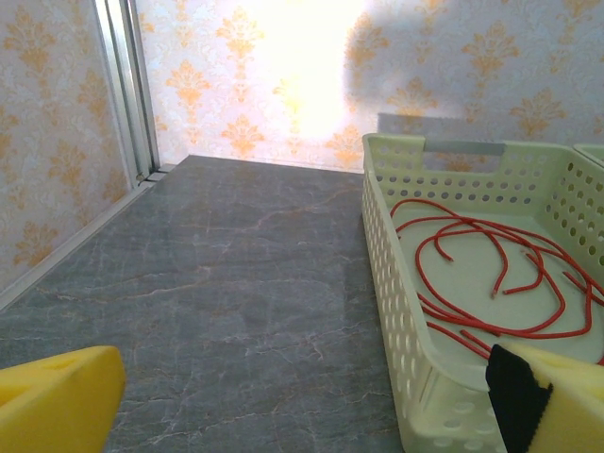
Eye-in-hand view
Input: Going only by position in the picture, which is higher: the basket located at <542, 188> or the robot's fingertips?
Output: The basket located at <542, 188>.
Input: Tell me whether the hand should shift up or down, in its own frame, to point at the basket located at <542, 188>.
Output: Down.
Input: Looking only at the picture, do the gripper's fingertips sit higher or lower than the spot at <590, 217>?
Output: Lower.
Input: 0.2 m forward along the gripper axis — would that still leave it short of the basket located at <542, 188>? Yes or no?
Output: Yes.
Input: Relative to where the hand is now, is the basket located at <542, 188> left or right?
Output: right
